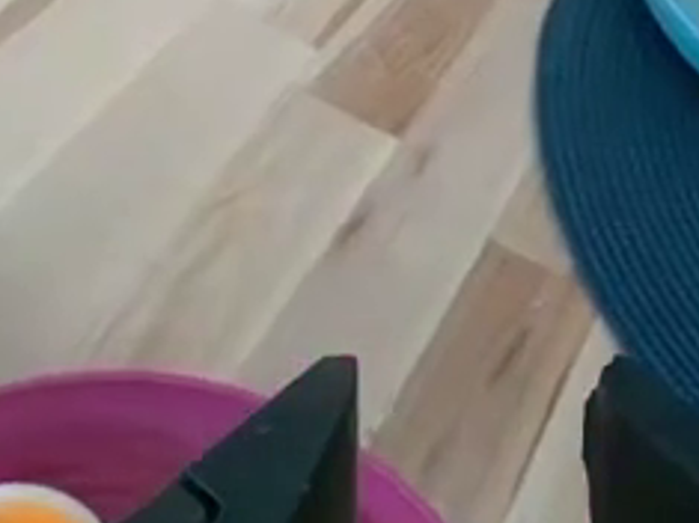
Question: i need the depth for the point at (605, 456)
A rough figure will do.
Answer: 10 centimeters

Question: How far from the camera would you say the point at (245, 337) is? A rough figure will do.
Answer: 30 centimeters

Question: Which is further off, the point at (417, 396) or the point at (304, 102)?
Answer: the point at (304, 102)

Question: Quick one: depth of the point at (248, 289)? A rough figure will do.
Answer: 31 centimeters

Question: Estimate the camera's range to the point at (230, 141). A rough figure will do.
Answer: 34 centimeters

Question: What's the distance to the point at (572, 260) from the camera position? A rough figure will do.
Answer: 33 centimeters

